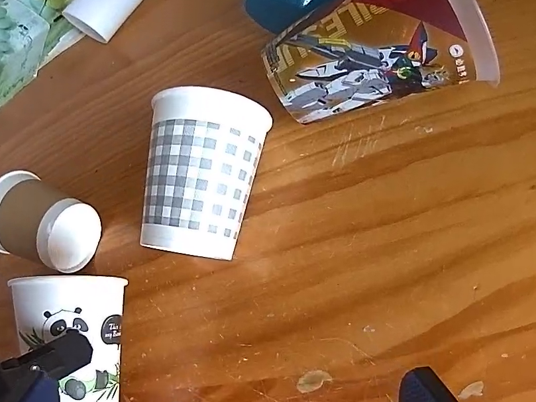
The printed cup near (208, 134) measures 56 mm across.
The object referred to as the printed cup near (208, 134) is roughly 85 mm long.
